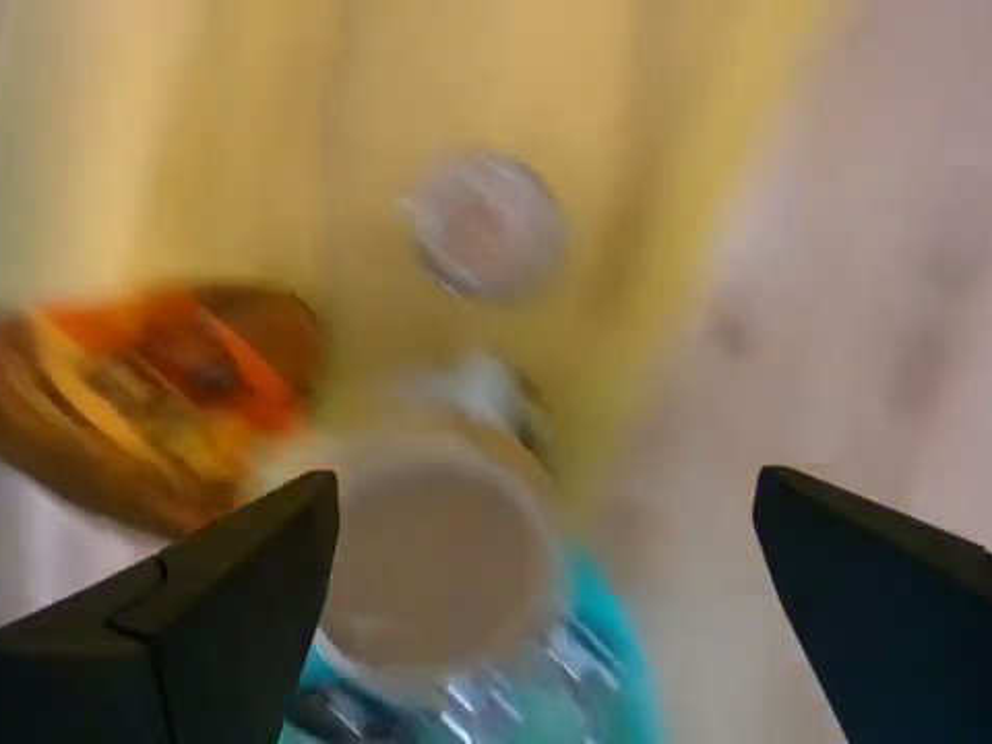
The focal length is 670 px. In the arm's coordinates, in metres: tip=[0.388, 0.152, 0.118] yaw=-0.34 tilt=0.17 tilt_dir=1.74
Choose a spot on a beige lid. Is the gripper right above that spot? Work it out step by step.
Beige lid: pixel (441, 559)
Spot straight below the gripper: (547, 358)
Offset right in the image ≈ -0.021 m
Offset up in the image ≈ -0.020 m
Image right, in the arm's axes = (cos(yaw), sin(yaw)) = (cos(-0.34), sin(-0.34)) = (0.943, -0.333)
Image up, in the arm's axes = (-sin(yaw), cos(yaw)) = (0.333, 0.943)
Move = offset right · image right + offset up · image up = -0.021 · (0.943, -0.333) + (-0.020) · (0.333, 0.943) = (-0.026, -0.012) m
New position = tip + move = (0.388, 0.152) + (-0.026, -0.012) = (0.362, 0.140) m
Length of the move = √((-0.026)² + (-0.012)²) = 0.029 m
Lined up (within 0.02 m)? 0.029 ≥ 0.02, so no
